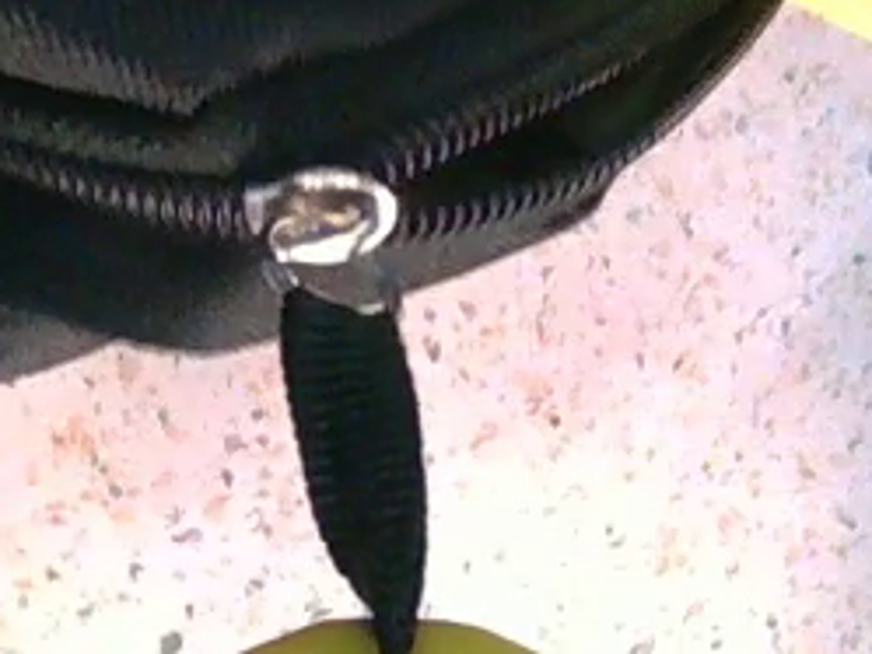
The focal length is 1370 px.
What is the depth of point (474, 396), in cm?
23.0
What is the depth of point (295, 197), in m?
0.115
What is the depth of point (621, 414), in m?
0.245
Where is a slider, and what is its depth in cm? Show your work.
Pixel: (323, 218)
Opposite edges: (261, 238), (395, 197)
Apparent size = sqrt((395 - 261)^2 + (238 - 197)^2) = 140 px
Physical size: about 1.2 cm
Depth = focal length * physical size / apparent size = 1370 * 1.2 / 140 = 11.7 cm
